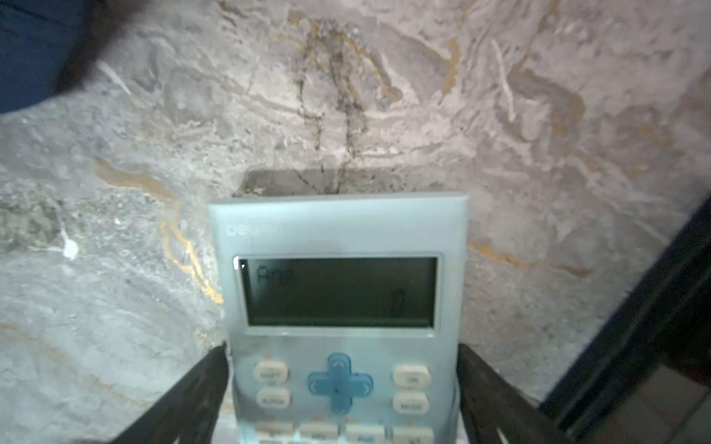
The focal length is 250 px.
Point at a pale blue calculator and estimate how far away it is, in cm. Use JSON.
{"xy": [338, 230], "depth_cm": 7.0}
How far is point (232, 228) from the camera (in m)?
0.073
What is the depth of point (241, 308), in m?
0.078
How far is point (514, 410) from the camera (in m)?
0.063
